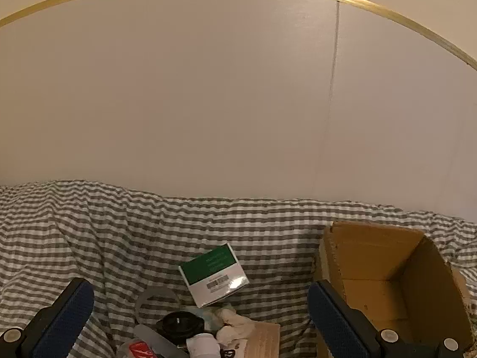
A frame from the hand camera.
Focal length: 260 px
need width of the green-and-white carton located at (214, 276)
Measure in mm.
I'd put it at 84 millimeters.
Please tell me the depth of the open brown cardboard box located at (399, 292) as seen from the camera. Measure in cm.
The camera is 37.4 centimeters from the open brown cardboard box located at (399, 292).
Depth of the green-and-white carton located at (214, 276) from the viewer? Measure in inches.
The green-and-white carton located at (214, 276) sits about 14.4 inches away.
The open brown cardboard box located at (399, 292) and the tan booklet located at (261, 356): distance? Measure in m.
Around 0.315 meters.
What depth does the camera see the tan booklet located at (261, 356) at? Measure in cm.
Approximately 30.4 centimeters.
